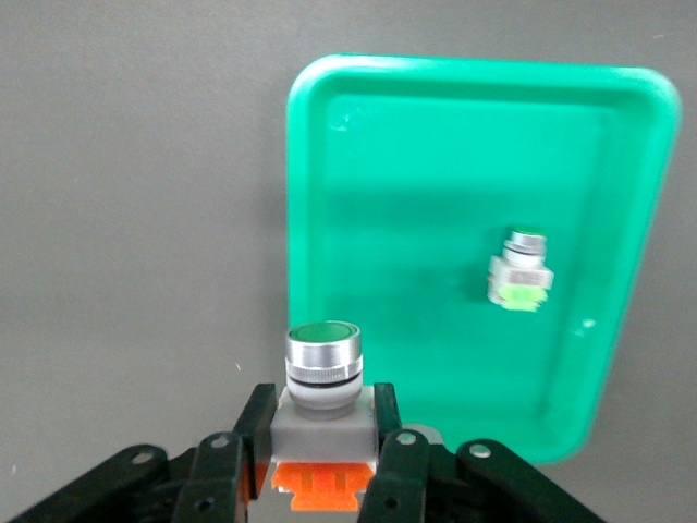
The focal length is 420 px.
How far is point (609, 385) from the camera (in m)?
0.387
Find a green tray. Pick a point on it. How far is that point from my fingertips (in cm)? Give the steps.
Where the fingertips would meet: pixel (325, 425), depth ≈ 16.4 cm
Green tray: pixel (419, 157), depth ≈ 31.6 cm
Forward = object depth - fingertip depth = 31.6 - 16.4 = 15.2 cm
Right of the fingertips ≈ 6.1 cm
Down from the fingertips ≈ -14.4 cm
Distance = √(forward² + right² + down²) = √(15.2² + 6.1² + (-14.4)²) = 21.8 cm
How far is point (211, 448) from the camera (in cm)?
11.5
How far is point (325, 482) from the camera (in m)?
0.148
